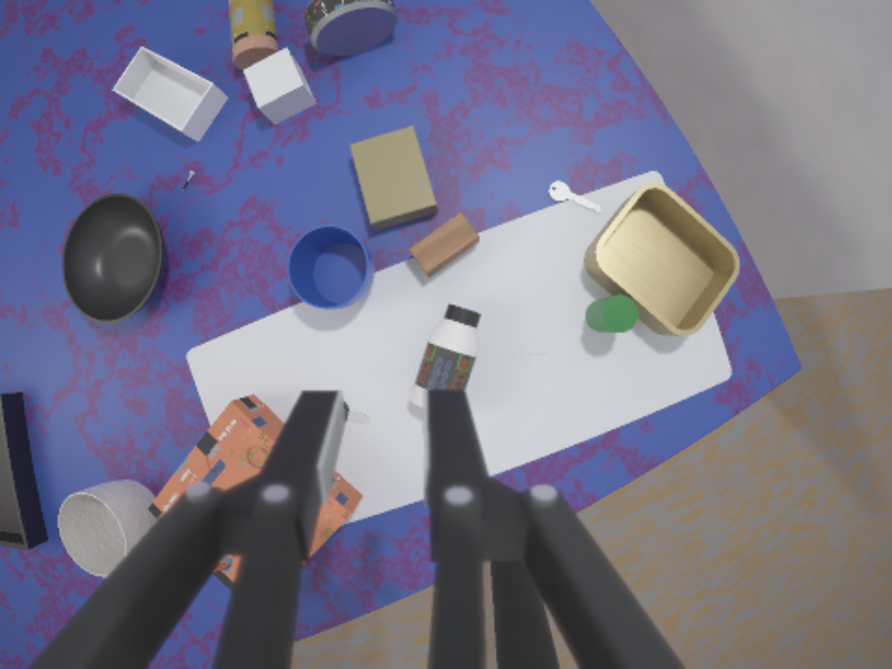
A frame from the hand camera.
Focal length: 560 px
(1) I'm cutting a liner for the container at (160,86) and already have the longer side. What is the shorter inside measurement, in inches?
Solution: 2.0
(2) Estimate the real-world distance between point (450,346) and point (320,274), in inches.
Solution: 5.7
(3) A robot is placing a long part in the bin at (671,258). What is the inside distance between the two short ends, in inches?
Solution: 4.2
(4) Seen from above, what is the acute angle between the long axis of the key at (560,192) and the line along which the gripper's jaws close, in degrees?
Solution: 16
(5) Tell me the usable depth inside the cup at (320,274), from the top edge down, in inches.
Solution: 2.2
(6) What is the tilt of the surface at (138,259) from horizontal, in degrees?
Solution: 0
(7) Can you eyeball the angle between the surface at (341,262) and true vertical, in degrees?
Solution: 90
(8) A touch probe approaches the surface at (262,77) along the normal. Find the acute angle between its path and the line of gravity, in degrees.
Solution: 0
